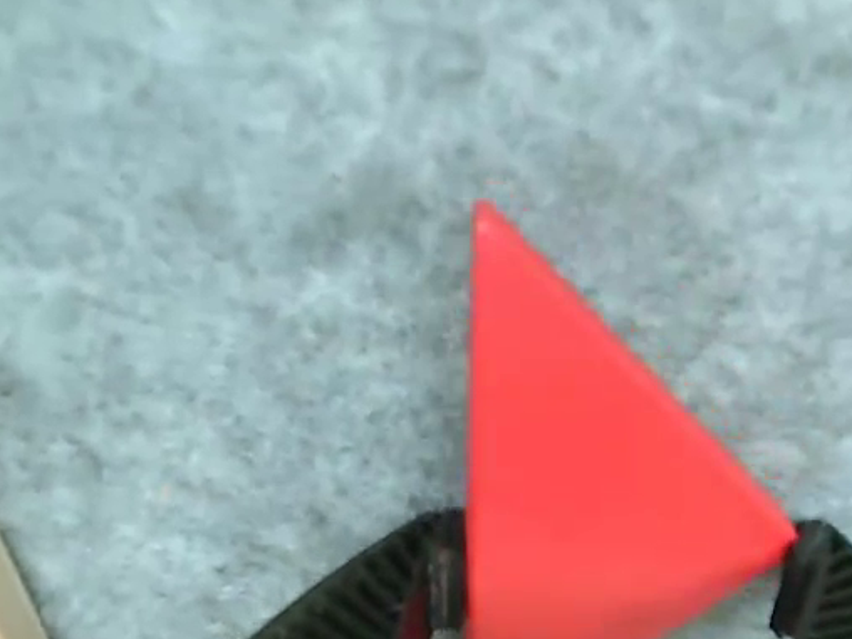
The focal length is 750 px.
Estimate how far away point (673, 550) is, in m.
0.105
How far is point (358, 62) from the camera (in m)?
0.082
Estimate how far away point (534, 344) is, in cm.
9.0
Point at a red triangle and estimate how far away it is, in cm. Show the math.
Location: (614, 519)
Endpoints: (469, 481), (759, 487)
Apparent size = sqrt((759 - 469)^2 + (487 - 481)^2) = 290 px
True size: about 4.1 cm
Distance = focal length * true size / apparent size = 750 * 4.1 / 290 = 10.6 cm
